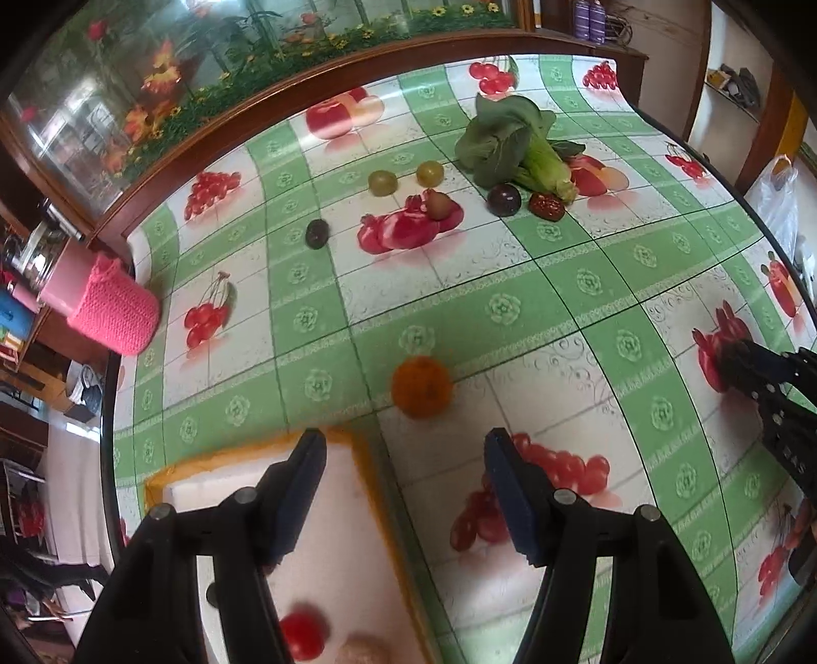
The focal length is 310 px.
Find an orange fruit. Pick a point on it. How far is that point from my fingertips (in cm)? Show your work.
Where the fingertips would meet: pixel (402, 433), depth ~ 13.1 cm
Orange fruit: pixel (421, 381), depth ~ 15.6 cm
Ahead = object depth - fingertip depth = 15.6 - 13.1 = 2.5 cm
Right of the fingertips ~ 0.9 cm
Down from the fingertips ~ -2.0 cm
Distance = sqrt(ahead**2 + right**2 + down**2) = sqrt(2.5**2 + 0.9**2 + (-2.0)**2) = 3.3 cm
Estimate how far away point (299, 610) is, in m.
0.137
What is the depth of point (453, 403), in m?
0.174
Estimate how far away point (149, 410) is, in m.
0.222
